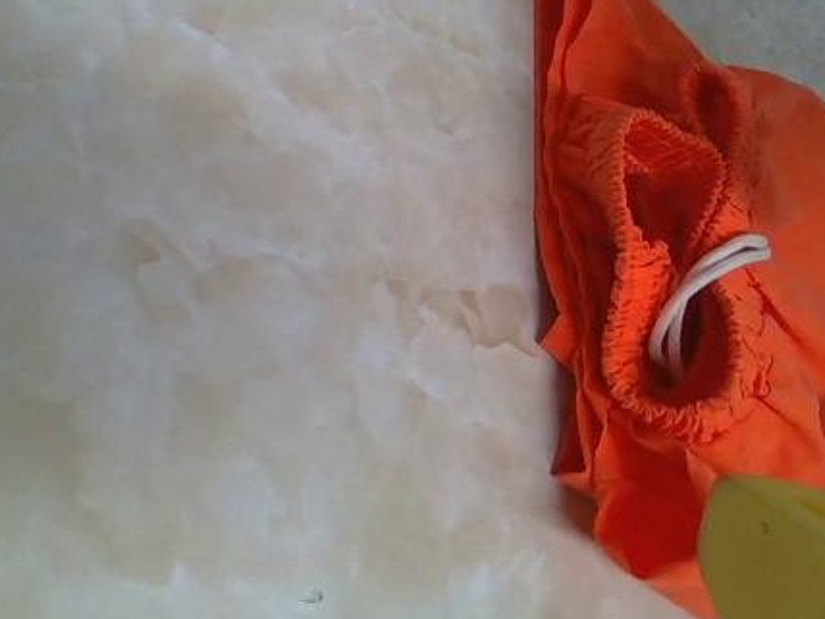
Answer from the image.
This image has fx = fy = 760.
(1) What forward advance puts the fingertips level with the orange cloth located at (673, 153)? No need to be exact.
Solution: 22 centimeters
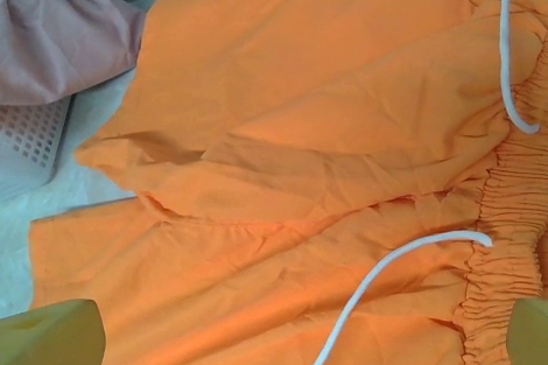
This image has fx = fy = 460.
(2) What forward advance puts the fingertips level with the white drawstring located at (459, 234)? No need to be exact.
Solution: 15 centimeters
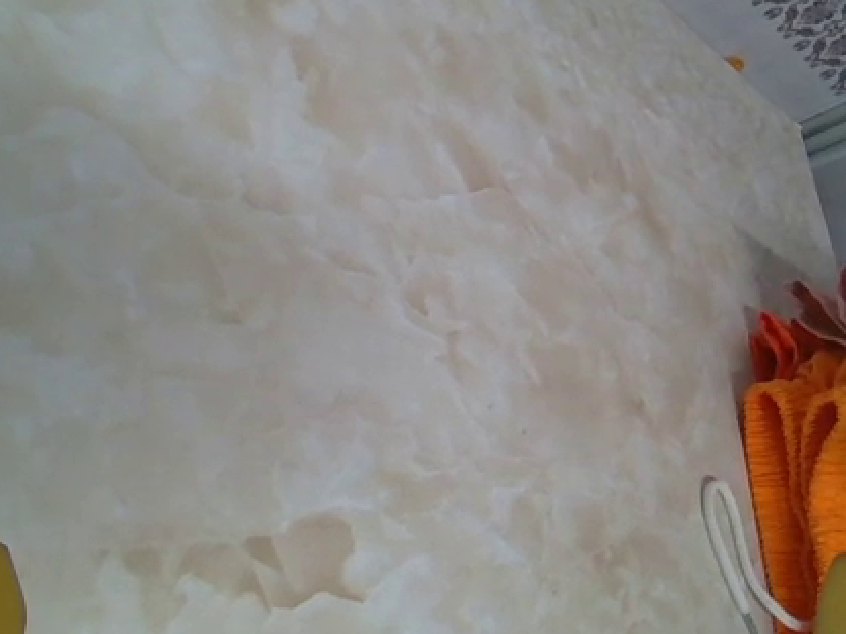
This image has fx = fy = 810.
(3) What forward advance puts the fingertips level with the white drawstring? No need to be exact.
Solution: 27 centimeters
